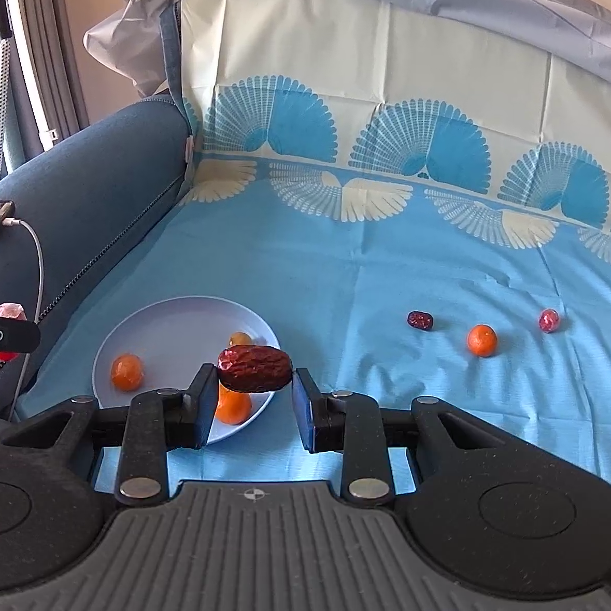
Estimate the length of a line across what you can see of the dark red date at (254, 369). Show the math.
Actual span ≈ 1.8 cm
Endpoints: (254, 345), (254, 392)
Apparent span = 392 - 345 = 47 px
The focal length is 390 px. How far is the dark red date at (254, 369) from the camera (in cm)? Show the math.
Distance = focal length * actual span / apparent span = 390 * 1.8 / 47 = 14.9 cm
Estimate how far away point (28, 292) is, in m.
0.395
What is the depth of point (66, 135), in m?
0.986
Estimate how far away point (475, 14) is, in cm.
47.6
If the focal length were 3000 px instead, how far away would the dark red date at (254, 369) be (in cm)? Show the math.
Distance = focal length * actual span / apparent span = 3000 * 1.8 / 47 = 114.9 cm
